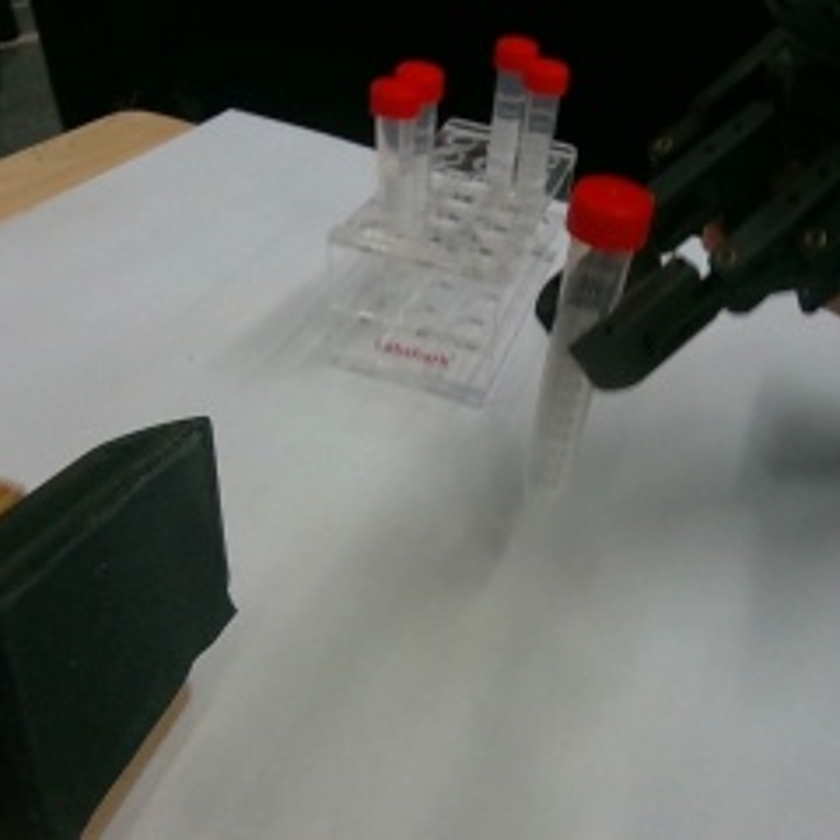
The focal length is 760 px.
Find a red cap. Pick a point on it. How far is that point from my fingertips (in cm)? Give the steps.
Where the fingertips would meet: at (582, 471), depth ≈ 11.4 cm
Red cap: at (607, 218), depth ≈ 18.7 cm
Forward = object depth - fingertip depth = 18.7 - 11.4 = 7.3 cm
Right of the fingertips ≈ 1.2 cm
Down from the fingertips ≈ -5.7 cm
Straight-line distance = √(forward² + right² + down²) = √(7.3² + 1.2² + (-5.7)²) = 9.3 cm
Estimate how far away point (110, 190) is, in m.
0.476
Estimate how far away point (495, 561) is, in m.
0.300
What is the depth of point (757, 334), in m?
0.447
